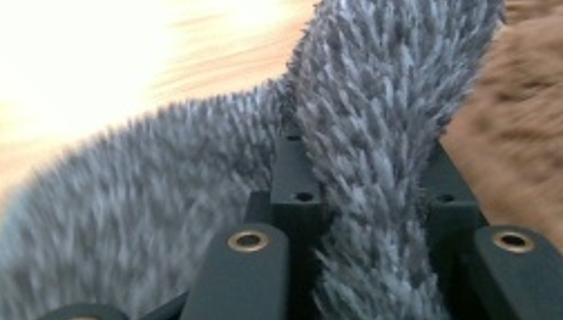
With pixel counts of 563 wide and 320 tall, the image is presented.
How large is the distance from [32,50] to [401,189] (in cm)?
27.1

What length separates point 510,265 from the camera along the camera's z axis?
0.222ft

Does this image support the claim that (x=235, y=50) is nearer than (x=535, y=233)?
No

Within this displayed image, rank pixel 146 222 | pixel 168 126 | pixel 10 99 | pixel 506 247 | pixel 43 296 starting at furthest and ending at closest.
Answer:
pixel 10 99 → pixel 168 126 → pixel 146 222 → pixel 43 296 → pixel 506 247

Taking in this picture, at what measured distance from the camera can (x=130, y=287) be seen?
0.120m

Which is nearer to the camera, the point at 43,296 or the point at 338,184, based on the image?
the point at 338,184

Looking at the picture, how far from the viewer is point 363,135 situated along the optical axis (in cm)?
8.8

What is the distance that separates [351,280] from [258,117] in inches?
3.47

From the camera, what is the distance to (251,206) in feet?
0.315

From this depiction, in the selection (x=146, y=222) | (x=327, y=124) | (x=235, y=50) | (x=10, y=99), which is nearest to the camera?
(x=327, y=124)

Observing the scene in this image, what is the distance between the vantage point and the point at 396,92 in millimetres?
91

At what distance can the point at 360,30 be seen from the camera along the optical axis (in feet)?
0.318

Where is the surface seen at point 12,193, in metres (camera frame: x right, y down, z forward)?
(-0.117, 0.015, 0.222)

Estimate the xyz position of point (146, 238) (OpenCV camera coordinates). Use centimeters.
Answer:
(-3.5, 2.1, 13.1)

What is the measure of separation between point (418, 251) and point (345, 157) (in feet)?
0.070

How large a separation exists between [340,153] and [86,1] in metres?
0.298

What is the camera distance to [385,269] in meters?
0.077

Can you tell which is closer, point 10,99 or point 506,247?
point 506,247

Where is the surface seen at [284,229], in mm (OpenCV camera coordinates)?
(1, 12, 85)

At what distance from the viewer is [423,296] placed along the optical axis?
0.075m

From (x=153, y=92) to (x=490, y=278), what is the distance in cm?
24.2

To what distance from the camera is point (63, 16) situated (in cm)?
31.6
